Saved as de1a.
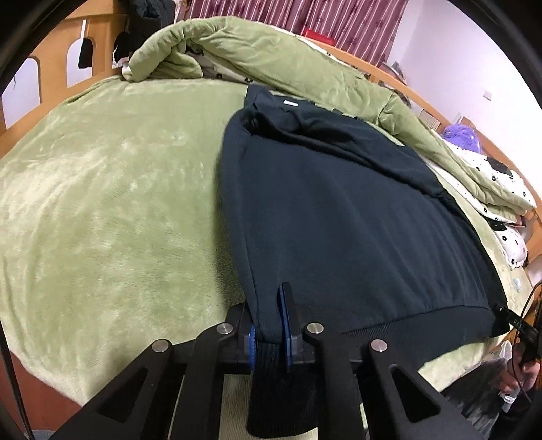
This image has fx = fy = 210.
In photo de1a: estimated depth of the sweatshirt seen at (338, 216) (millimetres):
195
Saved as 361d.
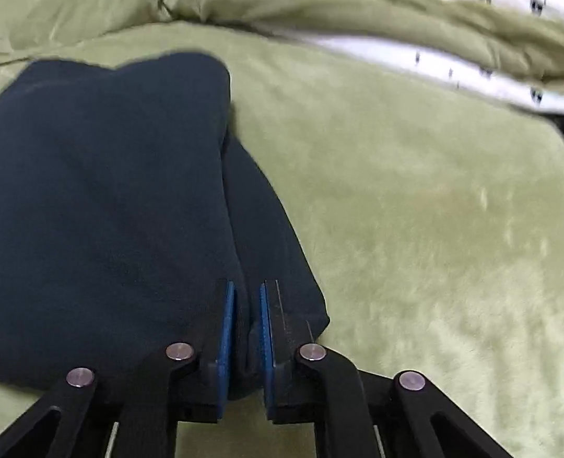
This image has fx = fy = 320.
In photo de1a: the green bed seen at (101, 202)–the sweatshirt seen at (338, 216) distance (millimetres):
227
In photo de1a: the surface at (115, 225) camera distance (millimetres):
135
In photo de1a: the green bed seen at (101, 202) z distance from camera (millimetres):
144
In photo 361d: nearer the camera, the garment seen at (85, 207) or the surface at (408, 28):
garment seen at (85, 207)
